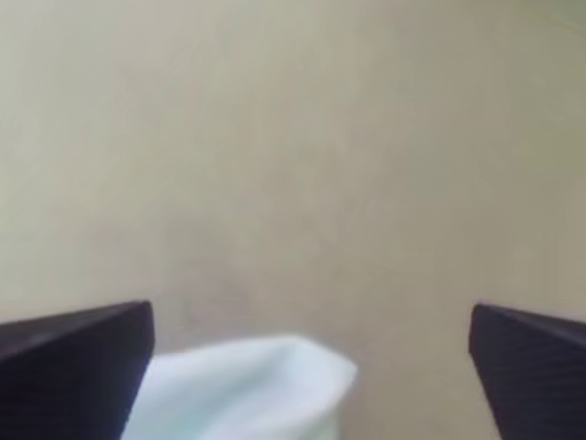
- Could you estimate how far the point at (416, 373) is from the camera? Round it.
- About 20 cm
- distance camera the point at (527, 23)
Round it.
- About 25 cm
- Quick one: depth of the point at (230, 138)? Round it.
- About 22 cm
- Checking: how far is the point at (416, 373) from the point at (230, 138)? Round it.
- About 11 cm
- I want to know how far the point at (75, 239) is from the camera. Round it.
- About 20 cm
